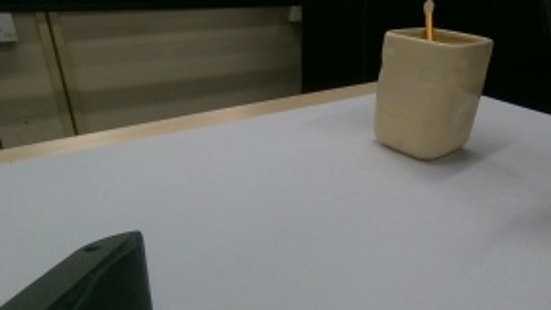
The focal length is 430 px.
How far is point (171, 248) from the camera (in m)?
0.280
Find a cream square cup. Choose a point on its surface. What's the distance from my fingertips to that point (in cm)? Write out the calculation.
Where the fingertips would meet: at (346, 246), depth ~ 11.4 cm
Cream square cup: at (432, 75), depth ~ 37.5 cm
Forward = object depth - fingertip depth = 37.5 - 11.4 = 26.1 cm
Right of the fingertips ~ 9.8 cm
Down from the fingertips ~ -13.4 cm
Total distance = sqrt(forward**2 + right**2 + down**2) = sqrt(26.1**2 + 9.8**2 + (-13.4)**2) = 30.9 cm
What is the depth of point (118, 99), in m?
1.466
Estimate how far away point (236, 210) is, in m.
0.324
